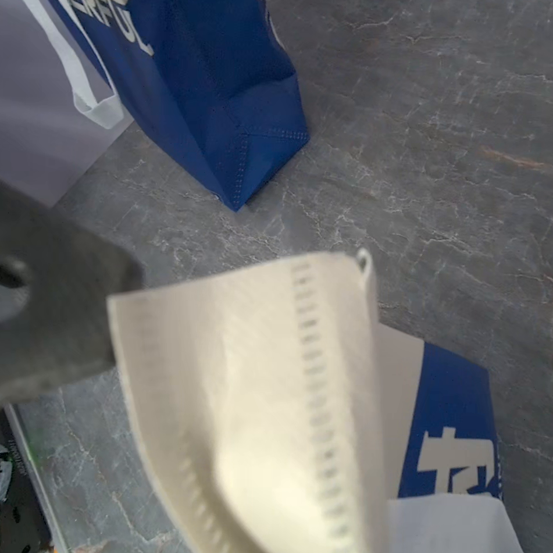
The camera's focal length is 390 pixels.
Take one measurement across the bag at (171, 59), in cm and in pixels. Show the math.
Real size ~ 18.6 cm
Edges: (78, 109), (266, 9)
Apparent size = sqrt((266 - 78)**2 + (109 - 9)**2) = 213 px
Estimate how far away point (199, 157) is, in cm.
34.8
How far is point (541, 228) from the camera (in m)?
0.316
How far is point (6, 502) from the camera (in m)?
0.389
